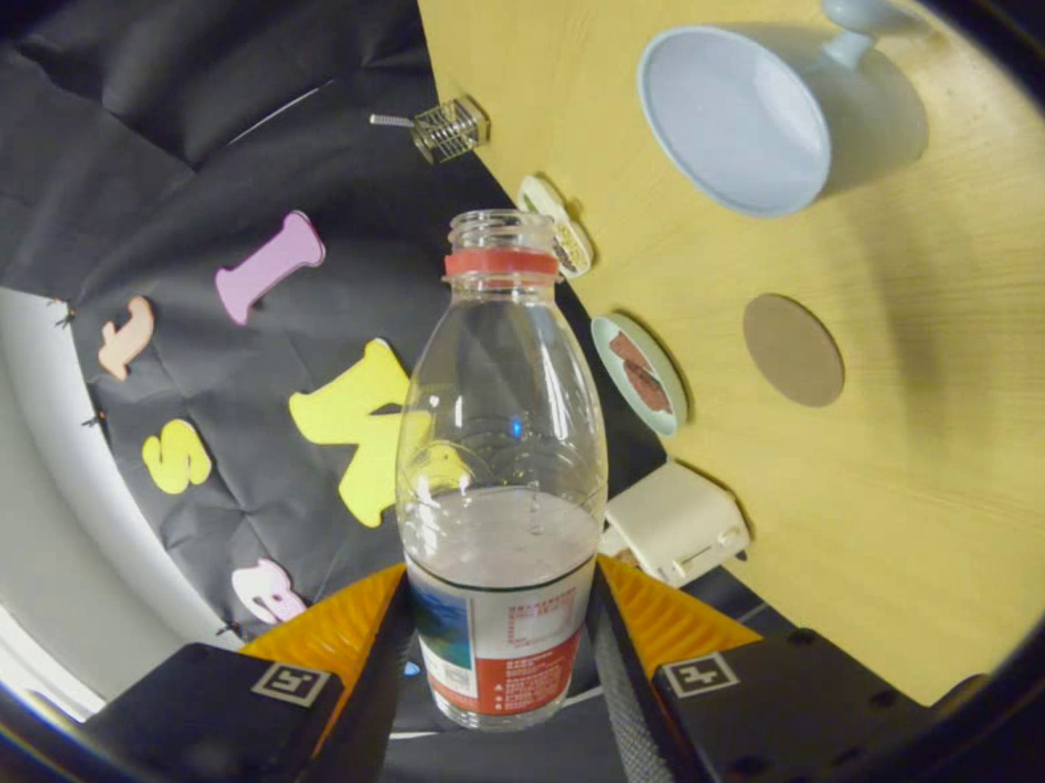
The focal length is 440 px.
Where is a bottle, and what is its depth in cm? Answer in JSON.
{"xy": [501, 440], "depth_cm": 10.2}
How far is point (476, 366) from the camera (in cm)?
10.4
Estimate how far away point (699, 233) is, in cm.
28.2
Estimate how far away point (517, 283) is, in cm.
10.8
